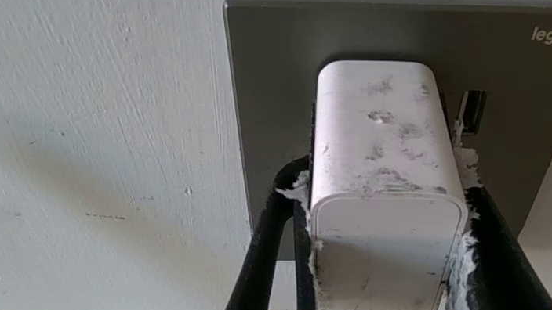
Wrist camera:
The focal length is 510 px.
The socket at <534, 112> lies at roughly 13 cm from the camera.
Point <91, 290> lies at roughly 20 cm from the camera.
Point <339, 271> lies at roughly 10 cm from the camera.
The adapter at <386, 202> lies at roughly 9 cm from the camera.
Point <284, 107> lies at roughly 13 cm from the camera.
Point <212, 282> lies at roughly 20 cm from the camera.
